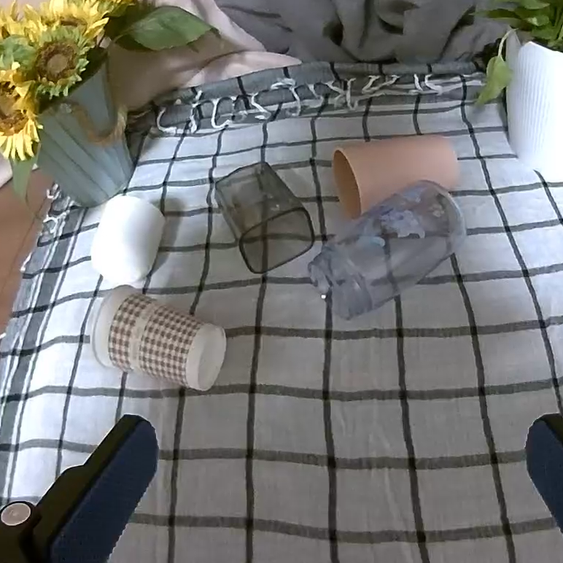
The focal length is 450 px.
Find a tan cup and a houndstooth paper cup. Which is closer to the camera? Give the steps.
Tan cup: at (372, 171), depth ≈ 37.6 cm
Houndstooth paper cup: at (137, 332), depth ≈ 30.9 cm
Depths: 30.9 < 37.6
Answer: houndstooth paper cup
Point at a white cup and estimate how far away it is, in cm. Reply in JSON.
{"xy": [125, 246], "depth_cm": 37.9}
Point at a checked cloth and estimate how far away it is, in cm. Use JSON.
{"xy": [343, 510], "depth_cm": 27.9}
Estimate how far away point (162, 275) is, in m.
0.42
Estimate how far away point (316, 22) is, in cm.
47.2
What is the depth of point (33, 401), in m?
0.35
